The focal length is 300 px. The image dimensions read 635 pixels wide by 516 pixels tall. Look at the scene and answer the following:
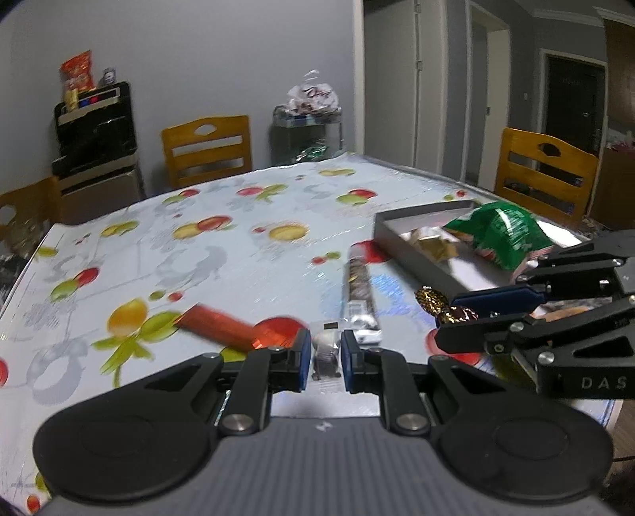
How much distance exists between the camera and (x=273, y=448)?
0.050 metres

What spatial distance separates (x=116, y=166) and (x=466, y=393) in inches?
49.23

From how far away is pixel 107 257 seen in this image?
0.378 m

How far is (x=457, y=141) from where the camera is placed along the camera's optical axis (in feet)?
7.494

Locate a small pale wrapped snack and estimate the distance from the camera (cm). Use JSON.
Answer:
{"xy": [326, 355], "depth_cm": 14.8}

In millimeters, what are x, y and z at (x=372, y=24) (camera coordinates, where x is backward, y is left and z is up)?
(-2064, -477, 2276)

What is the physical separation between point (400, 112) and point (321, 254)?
250.8cm

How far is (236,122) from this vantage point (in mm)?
1234

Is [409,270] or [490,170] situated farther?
[490,170]

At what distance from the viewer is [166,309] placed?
278 millimetres

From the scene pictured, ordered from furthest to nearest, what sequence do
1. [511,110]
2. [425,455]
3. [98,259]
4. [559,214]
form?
[511,110], [559,214], [98,259], [425,455]

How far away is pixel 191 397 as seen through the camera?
0.066 metres

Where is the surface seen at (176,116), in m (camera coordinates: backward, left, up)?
(-1.189, 0.718, 0.729)

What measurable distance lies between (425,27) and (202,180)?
219.3 centimetres

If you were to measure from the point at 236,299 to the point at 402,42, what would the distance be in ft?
8.934

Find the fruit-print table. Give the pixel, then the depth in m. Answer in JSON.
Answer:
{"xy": [222, 254], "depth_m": 0.373}

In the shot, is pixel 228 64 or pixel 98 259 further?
pixel 228 64

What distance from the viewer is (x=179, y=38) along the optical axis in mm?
989

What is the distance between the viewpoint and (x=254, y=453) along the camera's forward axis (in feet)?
0.159
